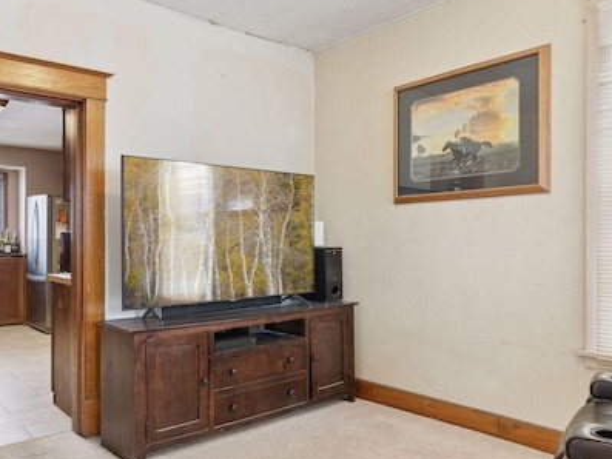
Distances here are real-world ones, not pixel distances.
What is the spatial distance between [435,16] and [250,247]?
1.96 metres

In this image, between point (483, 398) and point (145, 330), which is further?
point (483, 398)

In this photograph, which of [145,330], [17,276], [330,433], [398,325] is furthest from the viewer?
[17,276]

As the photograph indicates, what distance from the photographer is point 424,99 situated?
3661 millimetres

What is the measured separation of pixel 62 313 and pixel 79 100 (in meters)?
1.42

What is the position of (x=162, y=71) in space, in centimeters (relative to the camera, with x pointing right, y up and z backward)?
(-96, 105, -342)

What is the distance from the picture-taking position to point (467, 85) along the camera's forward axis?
3464 mm

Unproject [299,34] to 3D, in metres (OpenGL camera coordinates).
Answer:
(-0.06, 1.47, -4.02)

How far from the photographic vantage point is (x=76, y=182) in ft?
10.0

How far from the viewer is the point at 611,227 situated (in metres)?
2.89

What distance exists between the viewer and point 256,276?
345 cm

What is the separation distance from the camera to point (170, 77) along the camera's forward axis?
3.46 meters

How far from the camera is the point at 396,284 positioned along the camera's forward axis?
3787 millimetres

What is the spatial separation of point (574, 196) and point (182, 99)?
2.44 meters

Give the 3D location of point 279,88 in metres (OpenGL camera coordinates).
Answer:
(-0.22, 1.11, -4.17)

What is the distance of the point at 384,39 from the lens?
3.92 meters

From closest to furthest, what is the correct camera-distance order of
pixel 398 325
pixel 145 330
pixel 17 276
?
pixel 145 330
pixel 398 325
pixel 17 276

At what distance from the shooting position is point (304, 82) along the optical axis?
436 cm

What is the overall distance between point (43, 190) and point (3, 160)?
0.72 m

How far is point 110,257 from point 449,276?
2.18 m

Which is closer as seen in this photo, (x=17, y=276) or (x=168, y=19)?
(x=168, y=19)

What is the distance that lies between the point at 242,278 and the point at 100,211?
99 centimetres
